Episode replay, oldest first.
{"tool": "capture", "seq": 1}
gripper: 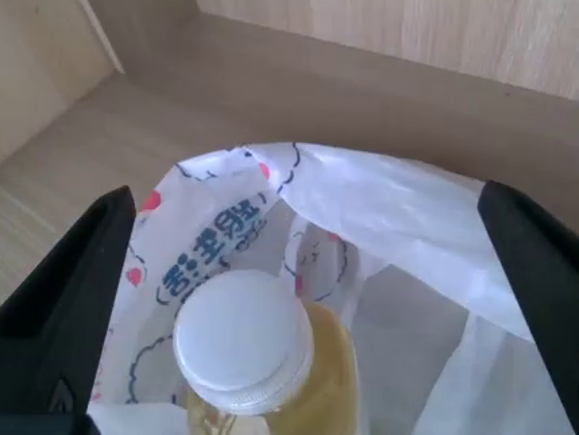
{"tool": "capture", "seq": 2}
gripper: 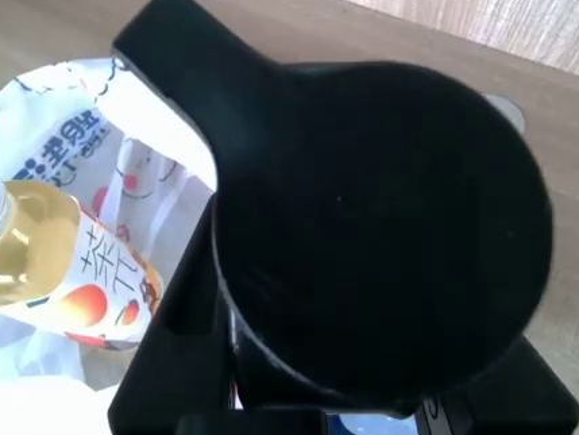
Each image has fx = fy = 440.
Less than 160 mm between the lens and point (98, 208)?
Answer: no
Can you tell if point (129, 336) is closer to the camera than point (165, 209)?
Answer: yes
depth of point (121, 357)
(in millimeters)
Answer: ~304 mm
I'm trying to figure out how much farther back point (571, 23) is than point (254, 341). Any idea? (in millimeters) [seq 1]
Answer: ~239 mm
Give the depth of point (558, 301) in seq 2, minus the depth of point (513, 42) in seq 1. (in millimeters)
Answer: -87 mm
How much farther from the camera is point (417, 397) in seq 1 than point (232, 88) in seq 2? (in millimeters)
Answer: 194 mm
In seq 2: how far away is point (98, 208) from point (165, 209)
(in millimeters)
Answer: ~57 mm
